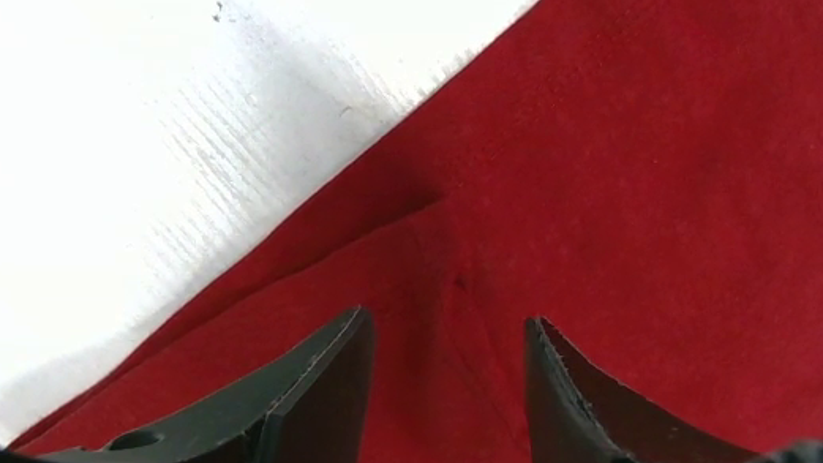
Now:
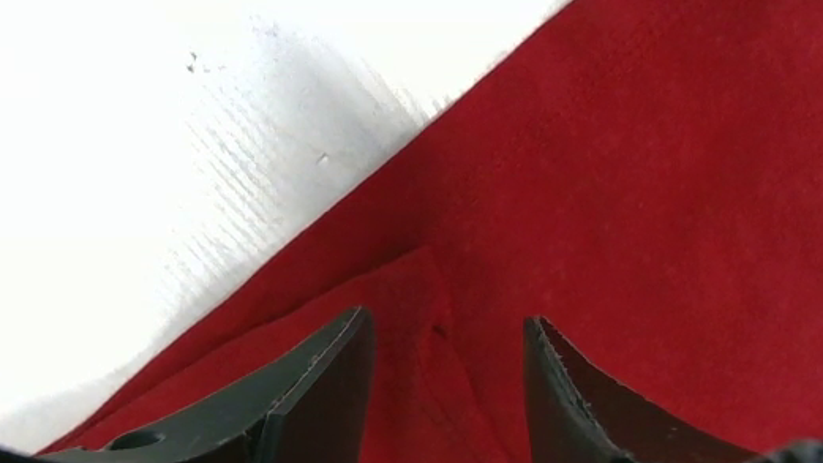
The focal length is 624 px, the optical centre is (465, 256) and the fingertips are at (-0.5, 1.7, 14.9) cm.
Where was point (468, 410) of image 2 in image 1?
[488, 362]
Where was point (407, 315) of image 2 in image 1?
[429, 264]
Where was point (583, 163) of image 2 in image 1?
[600, 118]
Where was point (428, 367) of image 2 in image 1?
[451, 317]
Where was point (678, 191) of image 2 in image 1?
[691, 147]
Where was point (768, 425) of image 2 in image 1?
[772, 380]
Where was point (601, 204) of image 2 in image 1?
[616, 160]
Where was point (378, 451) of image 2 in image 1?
[394, 403]
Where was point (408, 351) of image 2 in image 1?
[430, 301]
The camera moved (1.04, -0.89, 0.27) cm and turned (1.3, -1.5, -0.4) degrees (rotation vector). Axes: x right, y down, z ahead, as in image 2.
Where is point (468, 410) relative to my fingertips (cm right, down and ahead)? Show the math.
Match in image 1: (488, 362)
Lens distortion: small
Corrected for the turn = (488, 362) rotated by (-1.3, 1.5, 0.4) degrees = (504, 377)
Shift in x = 504 - 468 = 36 px
Pixels from centre = 504 - 465 = 39 px
Depth = (focal length * move right - pixels from centre * move ahead) / shift = (624 * 1.04 - 39 * 0.27) / 36 = (648.96 - 10.53) / 36 = 638.43 / 36 = 17.7 cm
Right of the camera = (x - centre x) * depth / focal length = (468 - 465) * 17.7 / 624 = 0.1 cm
Down from the camera = (y - centre y) * depth / focal length = (410 - 256) * 17.7 / 624 = 4.4 cm
From the fingertips = (right, down, depth) - fingertips = (0.1, 4.4, 17.7) - (-0.5, 1.7, 14.9) = (0.6, 2.7, 2.8) cm
Between the fingers? no
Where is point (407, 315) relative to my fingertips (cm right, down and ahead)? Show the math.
Match in image 1: (429, 264)
Lens distortion: small
Corrected for the turn = (429, 264) rotated by (-1.3, 1.5, 0.4) degrees = (445, 278)
Shift in x = 445 - 407 = 38 px
Pixels from centre = 445 - 465 = -20 px
Depth = (focal length * move right - pixels from centre * move ahead) / shift = (624 * 1.04 - (-20) * 0.27) / 38 = (648.96 - (-5.4)) / 38 = 654.36 / 38 = 17.2 cm
Right of the camera = (x - centre x) * depth / focal length = (407 - 465) * 17.2 / 624 = -1.6 cm
Down from the camera = (y - centre y) * depth / focal length = (315 - 256) * 17.2 / 624 = 1.6 cm
From the fingertips = (right, down, depth) - fingertips = (-1.6, 1.6, 17.2) - (-0.5, 1.7, 14.9) = (-1.1, -0.1, 2.3) cm
Between the fingers? maybe
